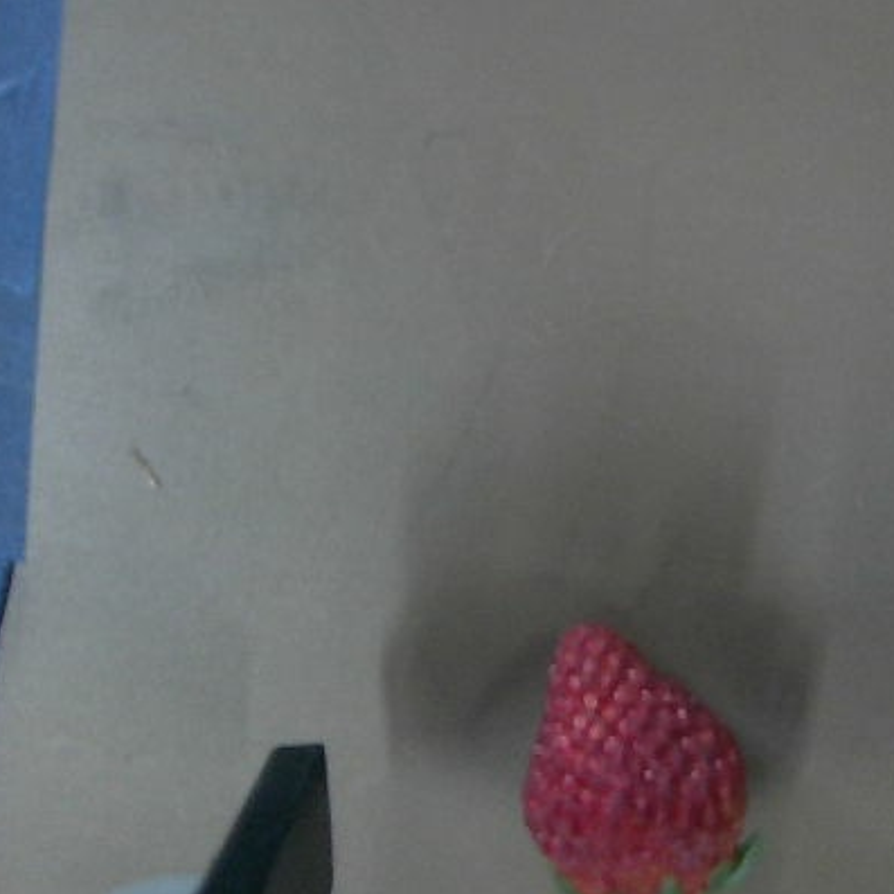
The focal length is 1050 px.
Up or down in the image to point at the strawberry at x=636, y=771?
A) down
B) up
-> B
